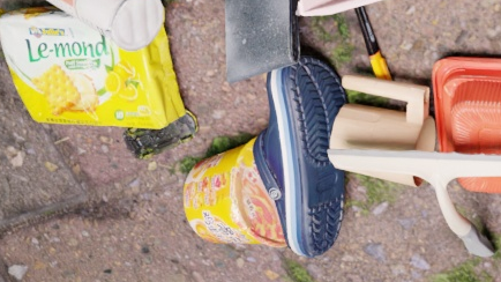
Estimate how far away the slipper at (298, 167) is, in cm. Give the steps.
Opposite edges: (304, 54), (301, 256)
Physical span across the line of sight ≈ 24.1 cm
Span in pixels = √((304 − 301)² + (256 − 54)²) = 202 px
Focal length ≈ 1060 px
Depth = focal length × physical span / span in pixels = 1060 × 24.1 / 202 = 126.5 cm
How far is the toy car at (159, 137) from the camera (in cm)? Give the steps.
Opposite edges: (127, 145), (198, 124)
Physical span across the line of sight ≈ 9.6 cm
Span in pixels = √((198 − 127)² + (145 − 124)²) = 74 px
Depth = focal length × physical span / span in pixels = 1060 × 9.6 / 74 = 137.5 cm
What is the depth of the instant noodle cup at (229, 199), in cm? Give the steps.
Opposite edges: (251, 139), (284, 247)
Physical span across the line of sight ≈ 14.0 cm
Span in pixels = √((284 − 251)² + (247 − 139)²) = 113 px
Depth = focal length × physical span / span in pixels = 1060 × 14.0 / 113 = 131.3 cm
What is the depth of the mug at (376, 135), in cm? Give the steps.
Opposite edges: (333, 124), (436, 145)
Physical span across the line of sight ≈ 12.2 cm
Span in pixels = √((436 − 333)² + (145 − 124)²) = 105 px
Depth = focal length × physical span / span in pixels = 1060 × 12.2 / 105 = 123.2 cm
